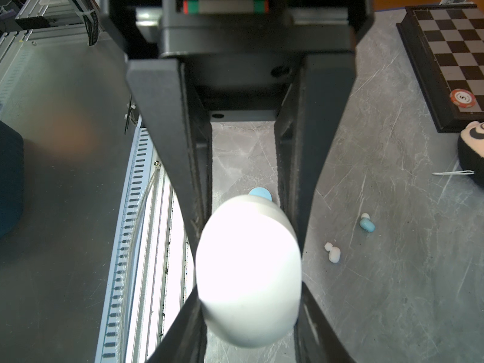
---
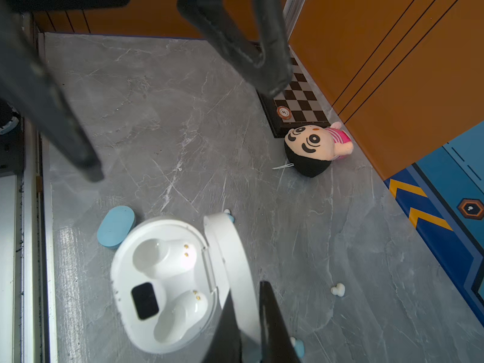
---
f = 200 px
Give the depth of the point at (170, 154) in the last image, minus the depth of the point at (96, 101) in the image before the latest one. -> -6.3 cm
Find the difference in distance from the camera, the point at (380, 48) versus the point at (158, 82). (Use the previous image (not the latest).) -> 39.3 cm
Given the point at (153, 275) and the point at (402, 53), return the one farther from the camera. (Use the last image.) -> the point at (402, 53)
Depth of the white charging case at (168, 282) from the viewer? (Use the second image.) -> 9.1 cm
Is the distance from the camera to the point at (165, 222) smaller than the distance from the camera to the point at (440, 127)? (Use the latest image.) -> yes
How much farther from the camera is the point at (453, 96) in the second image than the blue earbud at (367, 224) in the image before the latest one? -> 9.6 cm
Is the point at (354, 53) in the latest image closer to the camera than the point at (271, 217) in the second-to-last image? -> no
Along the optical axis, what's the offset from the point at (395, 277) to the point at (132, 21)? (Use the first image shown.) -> -21.0 cm
